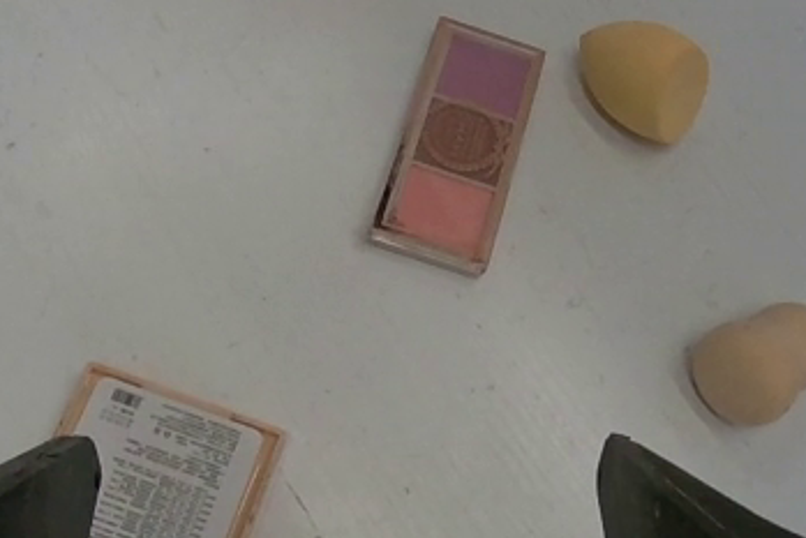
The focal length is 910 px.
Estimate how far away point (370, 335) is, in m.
0.33
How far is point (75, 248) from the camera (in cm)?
32.5
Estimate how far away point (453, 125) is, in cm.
35.8
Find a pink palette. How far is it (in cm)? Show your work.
Location: (442, 204)
Endpoints: (405, 129), (513, 164)
Size in pixels = √((513 - 405)² + (164 - 129)²) = 114 px
Physical size ≈ 4.4 cm
Depth = focal length · physical size / size in pixels = 910 · 4.4 / 114 = 35.1 cm
